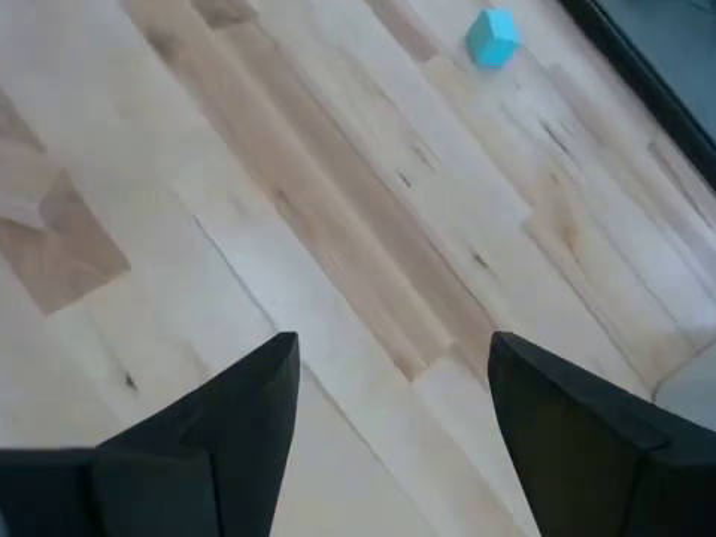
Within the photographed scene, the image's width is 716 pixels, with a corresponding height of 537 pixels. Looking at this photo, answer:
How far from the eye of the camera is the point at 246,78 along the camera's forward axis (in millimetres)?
323

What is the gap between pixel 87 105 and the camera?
272 mm

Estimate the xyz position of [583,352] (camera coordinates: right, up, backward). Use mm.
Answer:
(171, -64, -368)

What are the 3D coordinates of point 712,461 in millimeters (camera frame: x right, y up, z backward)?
(37, -20, -51)

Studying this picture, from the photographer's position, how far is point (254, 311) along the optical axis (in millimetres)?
273

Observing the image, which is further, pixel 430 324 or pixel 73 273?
pixel 430 324

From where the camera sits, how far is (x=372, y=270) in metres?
0.314

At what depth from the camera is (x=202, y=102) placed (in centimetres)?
30.3

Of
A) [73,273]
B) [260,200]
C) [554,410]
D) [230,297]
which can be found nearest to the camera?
[554,410]

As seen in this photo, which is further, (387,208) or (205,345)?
(387,208)

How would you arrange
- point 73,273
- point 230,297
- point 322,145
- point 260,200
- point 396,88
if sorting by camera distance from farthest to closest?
point 396,88, point 322,145, point 260,200, point 230,297, point 73,273

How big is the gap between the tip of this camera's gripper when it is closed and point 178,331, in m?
0.177

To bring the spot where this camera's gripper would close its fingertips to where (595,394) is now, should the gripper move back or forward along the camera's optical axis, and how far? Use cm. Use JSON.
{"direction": "back", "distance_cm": 3.4}

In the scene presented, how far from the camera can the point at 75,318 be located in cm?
23.4

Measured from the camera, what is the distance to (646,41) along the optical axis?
1635mm

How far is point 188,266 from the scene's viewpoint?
0.266 m

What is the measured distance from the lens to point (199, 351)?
0.253 meters

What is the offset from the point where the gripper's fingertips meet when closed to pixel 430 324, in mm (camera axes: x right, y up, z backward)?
(38, -17, -211)

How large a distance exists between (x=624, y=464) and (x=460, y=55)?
423mm

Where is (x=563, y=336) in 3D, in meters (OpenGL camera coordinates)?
(0.154, -0.051, -0.366)

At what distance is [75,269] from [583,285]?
1.180 ft

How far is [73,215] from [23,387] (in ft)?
0.289

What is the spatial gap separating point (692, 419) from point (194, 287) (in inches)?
12.76

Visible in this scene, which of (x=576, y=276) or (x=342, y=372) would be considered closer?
(x=342, y=372)

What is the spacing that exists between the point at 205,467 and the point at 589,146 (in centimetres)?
48.9

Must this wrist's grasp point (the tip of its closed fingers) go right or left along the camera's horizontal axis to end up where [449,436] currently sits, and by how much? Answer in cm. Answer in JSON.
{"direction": "right", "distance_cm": 4.7}

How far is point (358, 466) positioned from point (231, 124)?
0.722ft
